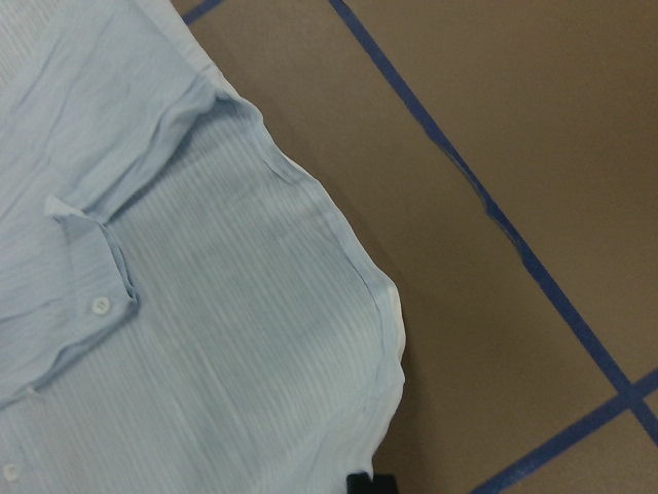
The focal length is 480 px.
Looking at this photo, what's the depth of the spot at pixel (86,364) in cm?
32.9 cm

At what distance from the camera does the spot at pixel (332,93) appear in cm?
34.9 cm

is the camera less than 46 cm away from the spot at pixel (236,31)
yep

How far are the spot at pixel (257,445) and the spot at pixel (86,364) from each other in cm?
13.2 cm

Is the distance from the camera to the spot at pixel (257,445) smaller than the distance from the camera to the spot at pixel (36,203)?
yep

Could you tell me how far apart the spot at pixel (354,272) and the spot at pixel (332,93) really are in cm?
13.4 cm

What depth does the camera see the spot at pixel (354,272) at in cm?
31.9 cm

